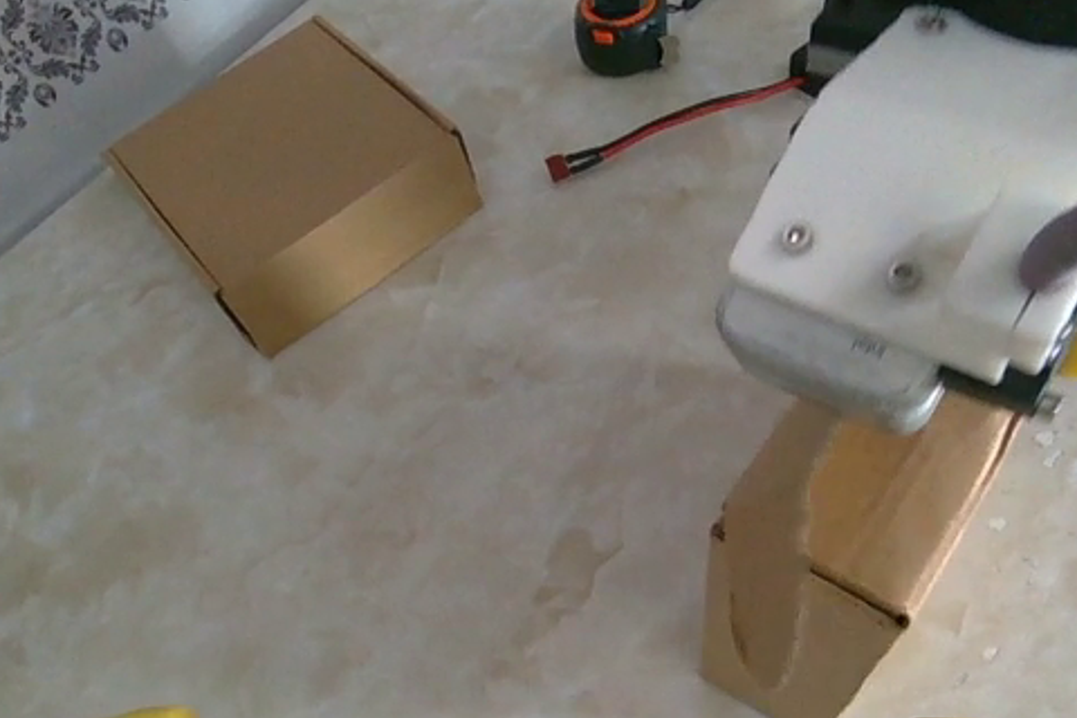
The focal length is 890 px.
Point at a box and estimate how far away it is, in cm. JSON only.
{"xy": [301, 173], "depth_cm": 46.4}
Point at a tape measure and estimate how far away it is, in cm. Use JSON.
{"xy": [620, 16], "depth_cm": 51.7}
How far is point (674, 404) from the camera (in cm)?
41.6
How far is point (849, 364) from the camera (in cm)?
15.1
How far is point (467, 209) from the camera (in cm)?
49.5
